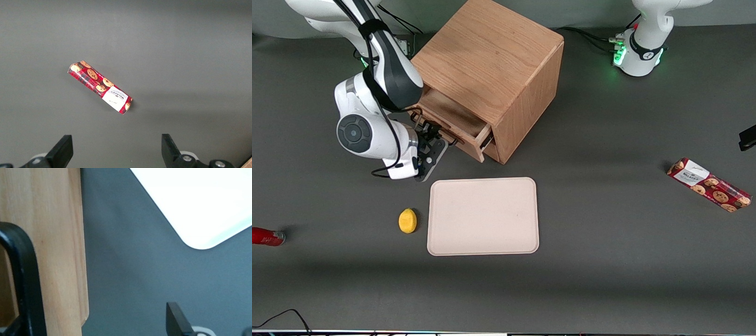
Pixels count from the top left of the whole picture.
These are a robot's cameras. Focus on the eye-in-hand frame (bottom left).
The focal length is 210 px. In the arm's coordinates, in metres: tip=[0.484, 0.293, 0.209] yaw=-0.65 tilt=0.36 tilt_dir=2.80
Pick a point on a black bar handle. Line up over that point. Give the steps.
Black bar handle: at (20, 283)
Where the gripper would land: (153, 234)
Gap right in the image ≈ -0.026 m
Gap up in the image ≈ 0.036 m, ignoring height (the point only appears below the landing spot because of the viewpoint)
Image right, in the arm's axes = (cos(yaw), sin(yaw)) = (cos(-0.65), sin(-0.65)) = (0.796, -0.605)
Image up, in the arm's axes = (-sin(yaw), cos(yaw)) = (0.605, 0.796)
Move = gap right · image right + gap up · image up = -0.026 · (0.796, -0.605) + 0.036 · (0.605, 0.796) = (0.001, 0.044) m
Goal = tip + move = (0.484, 0.293) + (0.001, 0.044) = (0.485, 0.337) m
Length of the move = √(0.001² + 0.044²) = 0.044 m
Lined up to begin with (within 0.02 m)? 0.044 ≥ 0.02, so no
